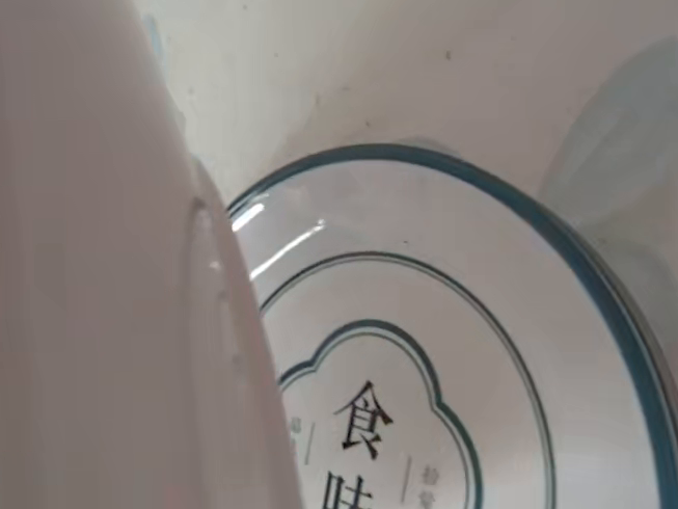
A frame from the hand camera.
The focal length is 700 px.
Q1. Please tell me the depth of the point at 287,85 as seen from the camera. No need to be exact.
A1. 31 cm.

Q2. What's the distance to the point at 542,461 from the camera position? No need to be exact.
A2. 20 cm.

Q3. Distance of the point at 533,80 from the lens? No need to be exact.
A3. 25 cm.

